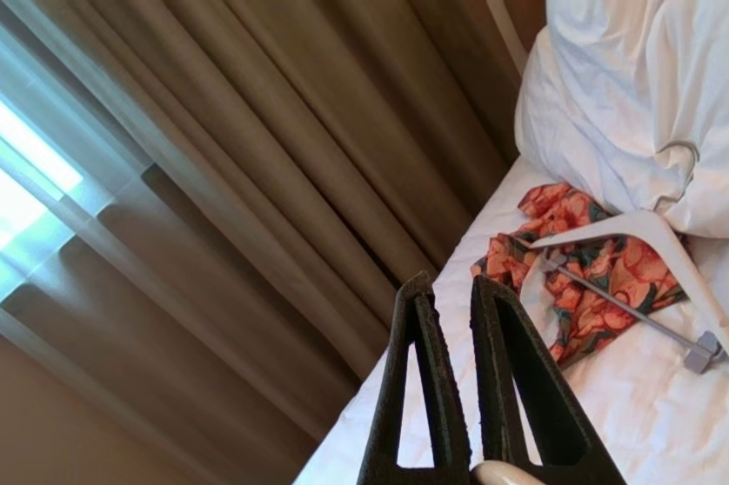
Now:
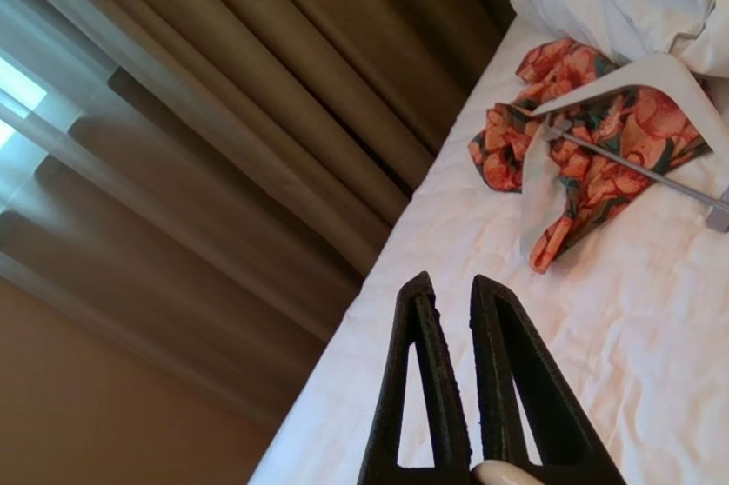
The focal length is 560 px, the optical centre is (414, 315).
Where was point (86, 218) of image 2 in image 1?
[100, 297]
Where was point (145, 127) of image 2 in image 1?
[170, 218]
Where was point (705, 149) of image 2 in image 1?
[684, 297]
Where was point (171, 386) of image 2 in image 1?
[154, 468]
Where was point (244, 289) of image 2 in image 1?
[240, 377]
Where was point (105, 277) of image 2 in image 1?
[108, 354]
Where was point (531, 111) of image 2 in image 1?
[530, 243]
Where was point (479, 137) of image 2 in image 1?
[481, 262]
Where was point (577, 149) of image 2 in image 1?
[570, 283]
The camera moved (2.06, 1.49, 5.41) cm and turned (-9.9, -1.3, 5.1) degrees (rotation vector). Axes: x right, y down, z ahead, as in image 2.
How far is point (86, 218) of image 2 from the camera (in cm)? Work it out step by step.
Same point in image 1: (100, 297)
Lens distortion: small
Corrected for the turn = (100, 297) rotated by (9.9, 1.3, -5.1) degrees = (107, 227)
Disparity in x = 107 - 86 = 21 px
Pixels from centre = 107 - 414 = -307 px
Depth = (focal length * move right - pixels from centre * move ahead) / disparity = (560 * 2.06 - (-307) * 5.41) / 21 = (1153.6 - (-1660.87)) / 21 = 2814.47 / 21 = 134.0 cm
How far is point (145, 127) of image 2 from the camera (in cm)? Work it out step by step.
Same point in image 1: (170, 218)
Lens distortion: small
Corrected for the turn = (170, 218) rotated by (9.9, 1.3, -5.1) degrees = (163, 139)
Disparity in x = 163 - 145 = 18 px
Pixels from centre = 163 - 414 = -251 px
Depth = (focal length * move right - pixels from centre * move ahead) / disparity = (560 * 2.06 - (-251) * 5.41) / 18 = (1153.6 - (-1357.91)) / 18 = 2511.51 / 18 = 139.5 cm
